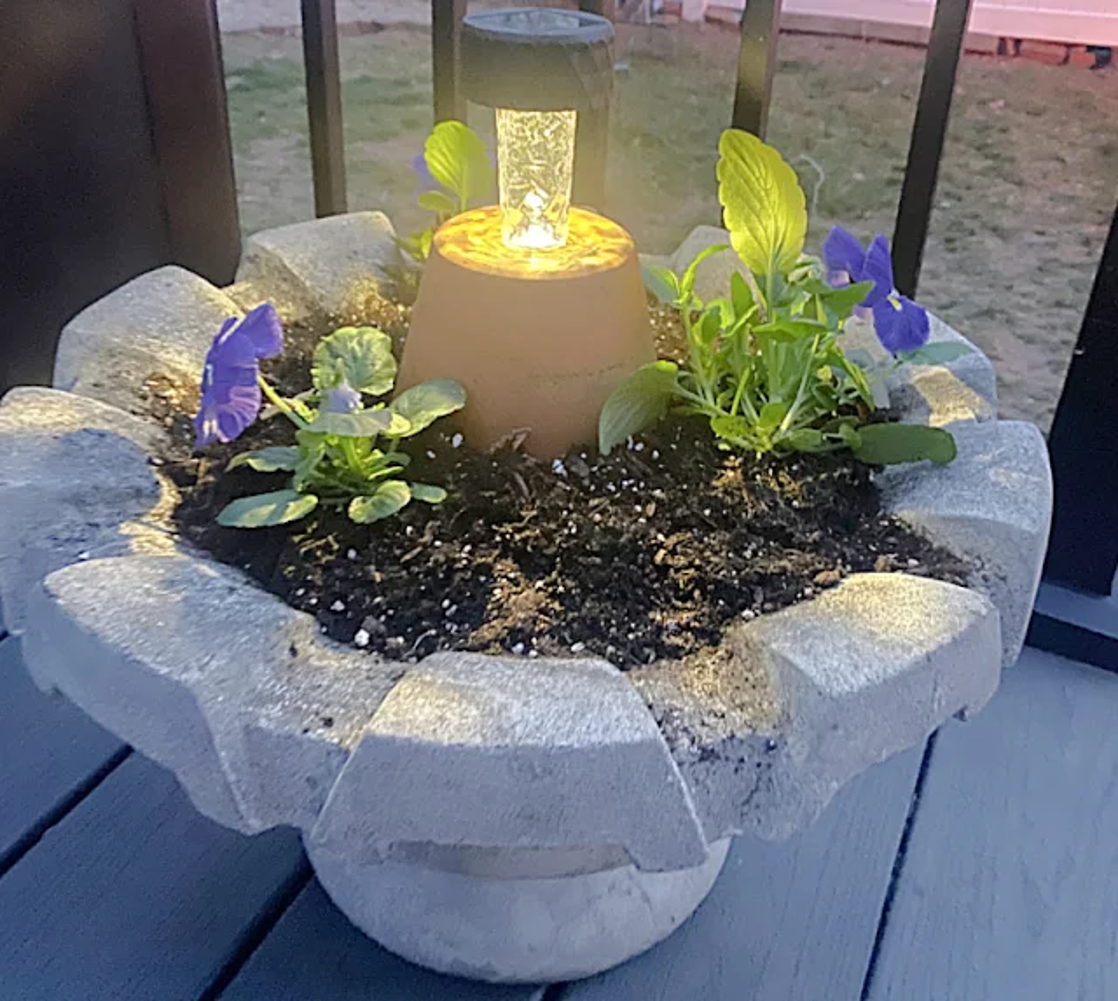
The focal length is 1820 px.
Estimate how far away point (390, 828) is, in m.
0.654
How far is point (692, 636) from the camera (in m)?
0.725
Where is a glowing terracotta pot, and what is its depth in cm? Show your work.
Location: (530, 327)
Endpoints: (411, 329), (650, 327)
Span in the image = sqrt((650 - 411)^2 + (329 - 327)^2) = 239 px
Physical span ≈ 10.8 cm
Distance = focal length * physical span / span in the image = 1820 * 10.8 / 239 = 82.2 cm
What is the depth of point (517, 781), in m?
0.646
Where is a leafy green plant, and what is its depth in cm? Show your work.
Location: (778, 332)
Endpoints: (722, 137), (827, 448)
Span in the image = sqrt((827 - 722)^2 + (448 - 137)^2) = 328 px
Physical span ≈ 14.8 cm
Distance = focal length * physical span / span in the image = 1820 * 14.8 / 328 = 82.1 cm
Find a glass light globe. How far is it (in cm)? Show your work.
Location: (535, 177)
Endpoints: (535, 112), (535, 248)
Span in the image = 248 - 112 = 136 px
Physical span ≈ 6.4 cm
Distance = focal length * physical span / span in the image = 1820 * 6.4 / 136 = 85.6 cm
